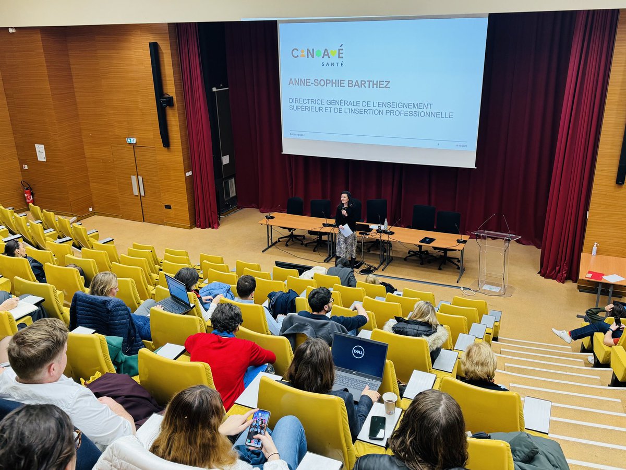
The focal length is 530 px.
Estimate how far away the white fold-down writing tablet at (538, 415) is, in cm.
353.7
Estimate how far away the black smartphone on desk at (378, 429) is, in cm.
317.2
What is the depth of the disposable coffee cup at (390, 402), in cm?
330.7
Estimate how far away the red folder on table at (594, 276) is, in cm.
769.5
